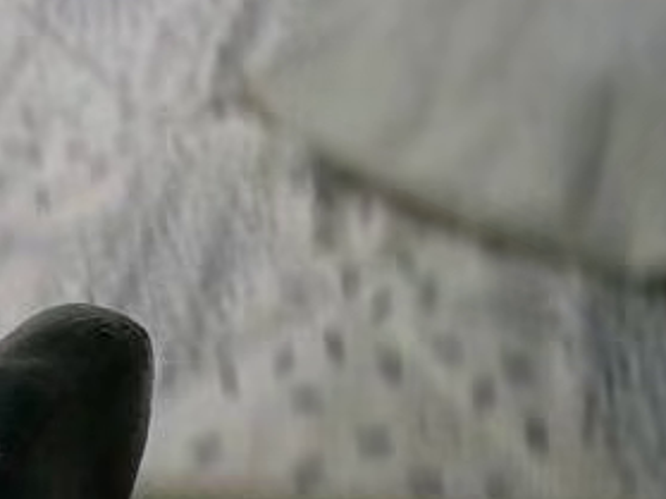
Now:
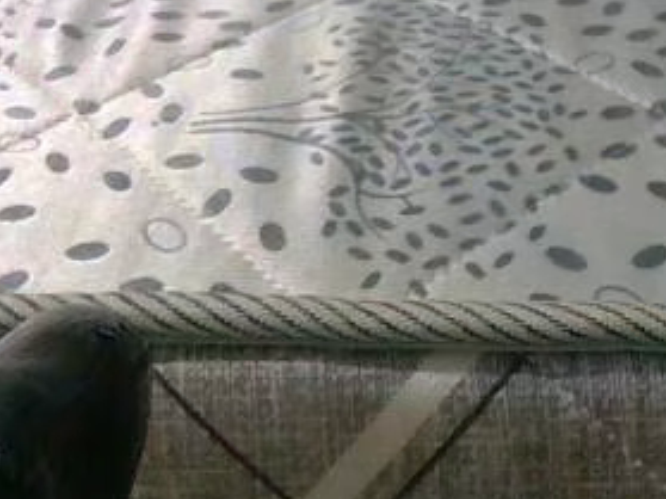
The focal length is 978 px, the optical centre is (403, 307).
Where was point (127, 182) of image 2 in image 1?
[398, 368]
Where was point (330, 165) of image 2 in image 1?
[577, 357]
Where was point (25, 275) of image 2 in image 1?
[324, 465]
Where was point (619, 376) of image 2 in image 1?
out of view
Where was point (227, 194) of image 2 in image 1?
[489, 385]
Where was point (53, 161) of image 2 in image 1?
[329, 341]
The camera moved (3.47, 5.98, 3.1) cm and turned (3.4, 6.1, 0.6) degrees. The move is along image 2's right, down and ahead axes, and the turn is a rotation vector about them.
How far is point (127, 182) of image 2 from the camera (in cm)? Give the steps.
Match in image 1: (398, 368)
Lens distortion: small
With the camera's turn undone = (398, 368) rotated by (-3.4, -6.1, -0.6) degrees = (294, 428)
Disparity in y = 428 - 182 = 246 px
Pixels from centre = 428 - 307 = 121 px
Depth = (focal length * move down - pixels from centre * move ahead) / disparity = (978 * 5.98 - 121 * 3.1) / 246 = (5848.44 - 375.1) / 246 = 5473.34 / 246 = 22.2 cm
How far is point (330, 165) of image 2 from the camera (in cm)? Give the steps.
Match in image 1: (577, 357)
Lens distortion: small
With the camera's turn undone = (577, 357) rotated by (-3.4, -6.1, -0.6) degrees = (473, 413)
Disparity in y = 413 - 165 = 248 px
Pixels from centre = 413 - 307 = 106 px
Depth = (focal length * move down - pixels from centre * move ahead) / disparity = (978 * 5.98 - 106 * 3.1) / 248 = (5848.44 - 328.6) / 248 = 5519.84 / 248 = 22.3 cm
